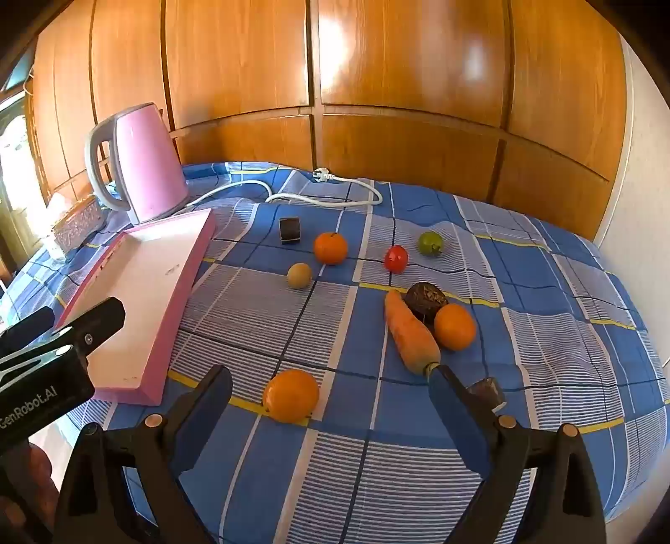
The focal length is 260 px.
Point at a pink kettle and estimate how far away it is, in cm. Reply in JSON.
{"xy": [147, 174], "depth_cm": 34.1}
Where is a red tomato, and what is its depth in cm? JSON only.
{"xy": [396, 257], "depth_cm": 26.8}
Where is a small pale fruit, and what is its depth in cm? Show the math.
Location: (298, 276)
Edge pixels: (299, 263), (299, 288)
Apparent span = 288 - 263 = 25 px
Actual span ~ 2.6 cm
Depth = focal length * actual span / apparent span = 260 * 2.6 / 25 = 27.0 cm
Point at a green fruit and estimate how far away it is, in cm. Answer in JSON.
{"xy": [429, 240], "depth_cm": 29.1}
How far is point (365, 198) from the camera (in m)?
0.417
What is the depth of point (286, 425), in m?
0.156
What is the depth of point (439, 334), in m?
0.196
